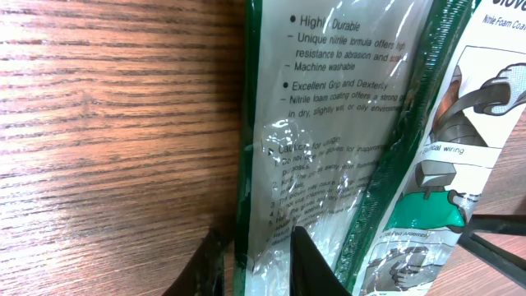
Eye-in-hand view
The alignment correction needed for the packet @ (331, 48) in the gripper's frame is 2.0 cm to the right and 6.4 cm up.
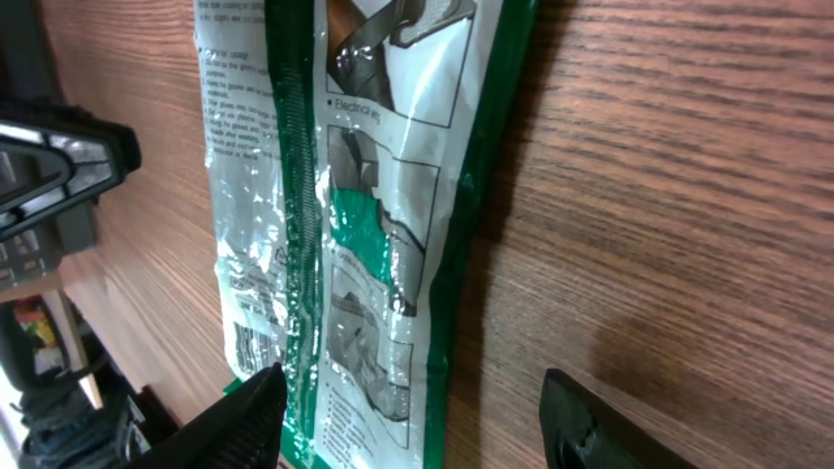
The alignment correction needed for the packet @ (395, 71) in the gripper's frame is 0.4 cm to the left and 6.5 cm up.
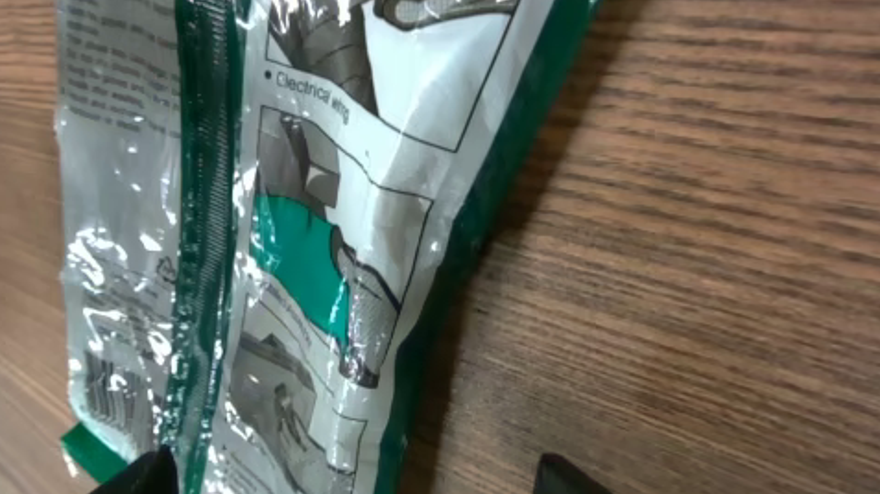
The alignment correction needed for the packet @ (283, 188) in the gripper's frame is 1.4 cm to the left and 3.4 cm up.
